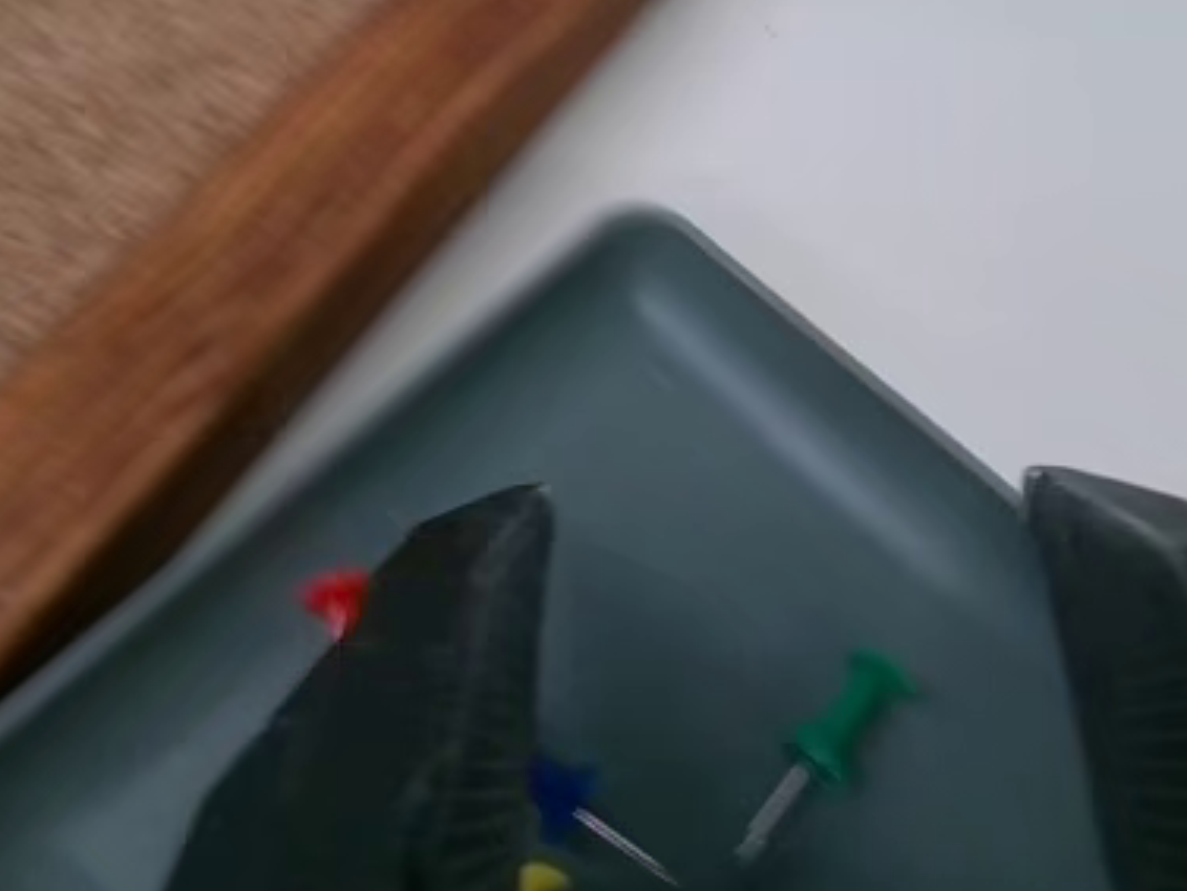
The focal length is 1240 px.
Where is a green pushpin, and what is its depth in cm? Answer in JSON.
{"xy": [826, 744], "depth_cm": 11.4}
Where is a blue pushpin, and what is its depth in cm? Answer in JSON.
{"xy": [558, 785], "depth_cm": 11.0}
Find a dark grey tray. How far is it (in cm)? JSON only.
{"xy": [763, 517], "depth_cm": 12.4}
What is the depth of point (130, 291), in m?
0.12
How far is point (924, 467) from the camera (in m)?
0.12
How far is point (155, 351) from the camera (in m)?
0.12
